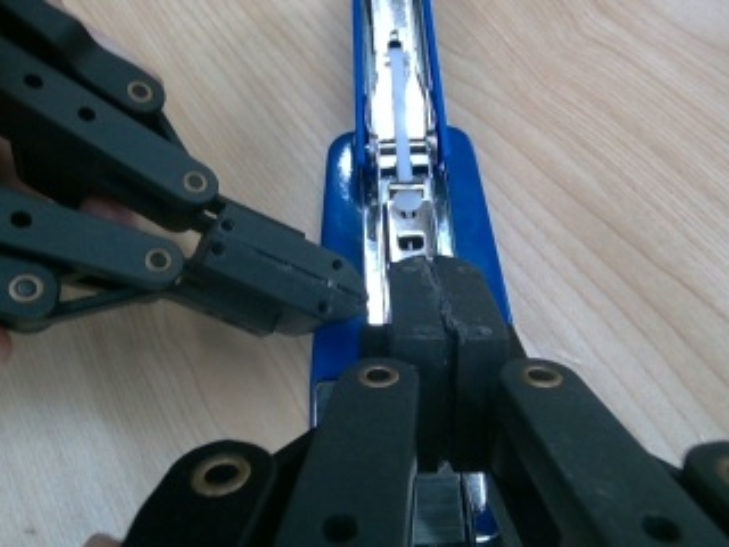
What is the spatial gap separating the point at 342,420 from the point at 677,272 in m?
0.132

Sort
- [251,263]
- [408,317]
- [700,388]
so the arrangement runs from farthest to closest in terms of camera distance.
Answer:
[700,388]
[251,263]
[408,317]

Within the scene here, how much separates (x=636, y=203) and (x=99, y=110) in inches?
6.07

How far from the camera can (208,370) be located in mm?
146

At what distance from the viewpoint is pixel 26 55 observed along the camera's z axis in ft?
0.319

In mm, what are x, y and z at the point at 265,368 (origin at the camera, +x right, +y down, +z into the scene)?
(-28, 27, 145)

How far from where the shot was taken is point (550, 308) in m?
0.146

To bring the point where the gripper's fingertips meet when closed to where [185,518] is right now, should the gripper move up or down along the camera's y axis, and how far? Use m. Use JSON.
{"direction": "down", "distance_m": 0.017}

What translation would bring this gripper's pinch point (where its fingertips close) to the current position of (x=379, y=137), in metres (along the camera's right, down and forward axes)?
(-0.011, -0.046, 0.027)

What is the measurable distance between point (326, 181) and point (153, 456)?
9.5 cm

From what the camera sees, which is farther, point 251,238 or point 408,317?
point 251,238

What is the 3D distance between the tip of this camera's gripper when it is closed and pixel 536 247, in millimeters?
61

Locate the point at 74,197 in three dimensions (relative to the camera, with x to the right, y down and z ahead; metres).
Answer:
(-0.068, -0.018, 0.119)

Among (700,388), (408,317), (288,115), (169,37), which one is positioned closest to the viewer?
(408,317)

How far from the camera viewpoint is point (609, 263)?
0.150 metres

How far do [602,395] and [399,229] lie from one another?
0.077 meters

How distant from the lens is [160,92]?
0.110 meters

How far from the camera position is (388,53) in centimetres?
15.0

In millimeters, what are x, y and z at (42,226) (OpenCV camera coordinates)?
(-58, -8, 92)

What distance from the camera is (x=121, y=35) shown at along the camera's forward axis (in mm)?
208

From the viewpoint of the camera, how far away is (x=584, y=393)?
2.62 inches

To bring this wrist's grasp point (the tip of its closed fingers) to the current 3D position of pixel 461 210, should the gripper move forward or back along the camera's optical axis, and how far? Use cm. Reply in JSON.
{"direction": "forward", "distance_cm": 3.6}

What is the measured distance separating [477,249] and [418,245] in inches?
1.51

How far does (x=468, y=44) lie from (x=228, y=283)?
0.144 meters

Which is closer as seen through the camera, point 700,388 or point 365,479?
point 365,479

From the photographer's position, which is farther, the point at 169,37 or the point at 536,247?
the point at 169,37

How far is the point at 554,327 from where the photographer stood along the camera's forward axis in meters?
0.143
